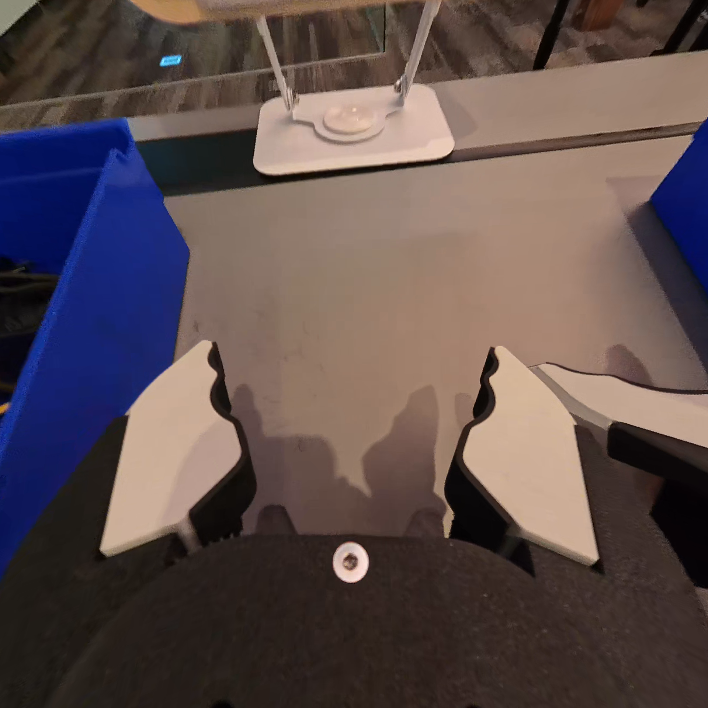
Seen from the camera, the surface at (681, 361) lies at a depth of 207 millimeters.
The surface at (666, 497) sits 101 millimeters from the camera.
As the crow flies, the surface at (213, 483) to the surface at (278, 327) is 183 millimeters.
Comparing how far the surface at (624, 364) and the surface at (120, 464) are from the camera, the nearer is the surface at (120, 464).
In this image, the depth of the surface at (278, 327) is roughly 239 millimeters.
